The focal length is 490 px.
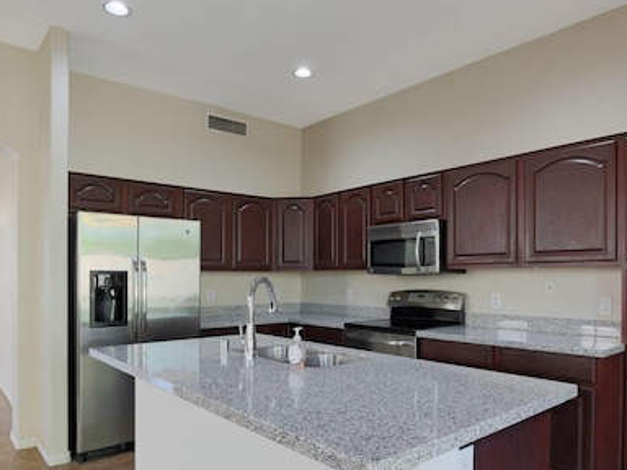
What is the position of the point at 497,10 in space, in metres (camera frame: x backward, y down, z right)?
(-3.14, -1.40, 1.16)

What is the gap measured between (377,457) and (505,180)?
2.87m

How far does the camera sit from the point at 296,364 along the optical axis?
2.13m

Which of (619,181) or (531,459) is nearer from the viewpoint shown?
(531,459)

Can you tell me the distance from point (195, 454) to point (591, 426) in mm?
2167

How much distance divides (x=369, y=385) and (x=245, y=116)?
4.10m

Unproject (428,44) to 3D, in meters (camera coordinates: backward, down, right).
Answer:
(-3.64, -1.37, 0.84)

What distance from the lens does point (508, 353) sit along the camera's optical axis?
2951 mm

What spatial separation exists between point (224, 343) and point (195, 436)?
24.3 inches

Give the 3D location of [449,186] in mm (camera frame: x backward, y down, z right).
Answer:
(-3825, -368, 1078)

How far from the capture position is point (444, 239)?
151 inches

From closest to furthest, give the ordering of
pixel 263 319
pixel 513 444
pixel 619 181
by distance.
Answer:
pixel 513 444 → pixel 619 181 → pixel 263 319

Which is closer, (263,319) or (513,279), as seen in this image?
(513,279)

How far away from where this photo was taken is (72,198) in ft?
13.0

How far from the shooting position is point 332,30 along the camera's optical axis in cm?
348

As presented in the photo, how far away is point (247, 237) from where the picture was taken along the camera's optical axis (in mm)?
4937

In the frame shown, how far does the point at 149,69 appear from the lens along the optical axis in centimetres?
419

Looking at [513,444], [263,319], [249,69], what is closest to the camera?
[513,444]

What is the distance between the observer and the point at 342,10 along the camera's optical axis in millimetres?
3224

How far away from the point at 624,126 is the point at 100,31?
138 inches

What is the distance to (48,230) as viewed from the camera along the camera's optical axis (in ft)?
11.4

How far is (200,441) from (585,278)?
2664 millimetres
